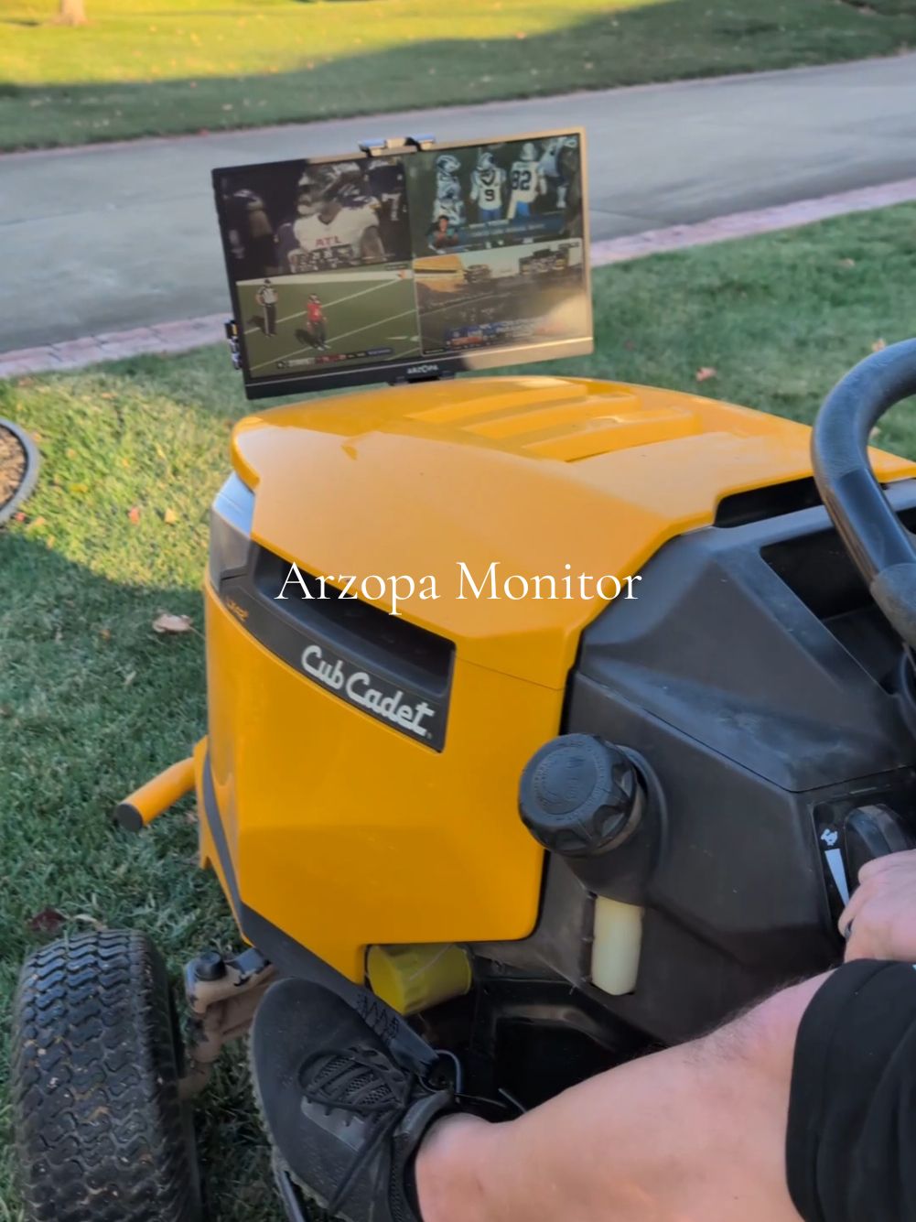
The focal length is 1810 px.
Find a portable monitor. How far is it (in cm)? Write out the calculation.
Position in the image: (407, 262)
Opposite edges: (231, 284), (587, 236)
Size in pixels = √((587 − 231)² + (284 − 236)²) = 359 px
Actual size ≈ 36.1 cm
Distance = focal length × actual size / size in pixels = 1810 × 36.1 / 359 = 182.0 cm
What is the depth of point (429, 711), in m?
1.369
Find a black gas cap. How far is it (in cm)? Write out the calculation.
Position in the image: (580, 795)
Opposite edges: (522, 772), (638, 821)
Size in pixels = √((638 − 522)² + (821 − 772)²) = 126 px
Actual size ≈ 8.5 cm
Distance = focal length × actual size / size in pixels = 1810 × 8.5 / 126 = 122.1 cm
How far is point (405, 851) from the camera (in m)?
1.394
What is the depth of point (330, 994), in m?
1.520
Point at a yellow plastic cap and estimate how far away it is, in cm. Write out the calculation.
Position in the image: (418, 974)
Opposite edges: (368, 975), (470, 973)
Size in pixels = √((470 − 368)² + (975 − 973)²) = 102 px
Actual size ≈ 8.4 cm
Distance = focal length × actual size / size in pixels = 1810 × 8.4 / 102 = 149.1 cm
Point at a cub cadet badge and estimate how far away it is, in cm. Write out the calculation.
Position in the image: (339, 665)
Opposite edges: (220, 587), (445, 733)
Size in pixels = √((445 − 220)² + (733 − 587)²) = 268 px
Actual size ≈ 21.2 cm
Distance = focal length × actual size / size in pixels = 1810 × 21.2 / 268 = 143.2 cm
